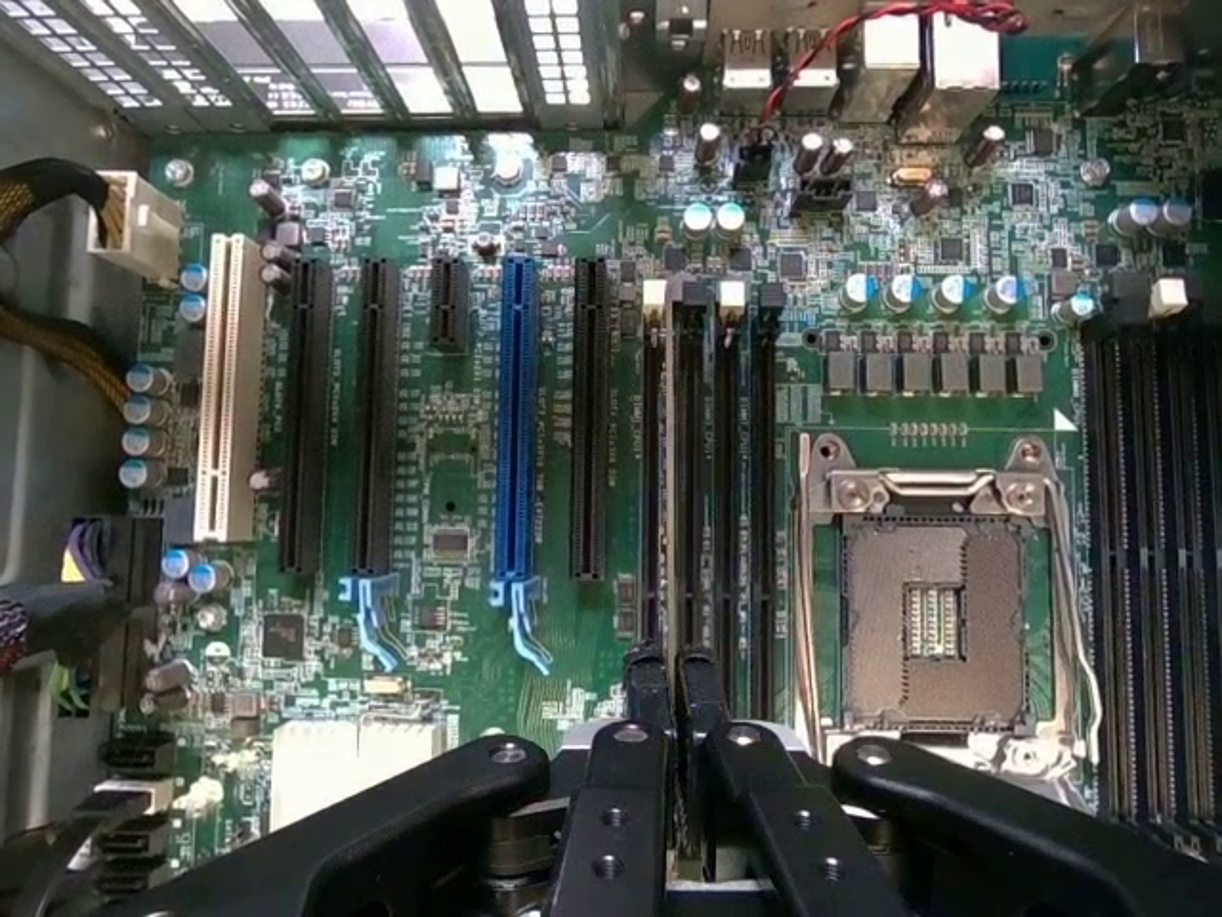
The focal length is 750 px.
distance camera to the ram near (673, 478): 8 inches
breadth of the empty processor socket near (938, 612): 2 inches
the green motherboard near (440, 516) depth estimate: 8 inches
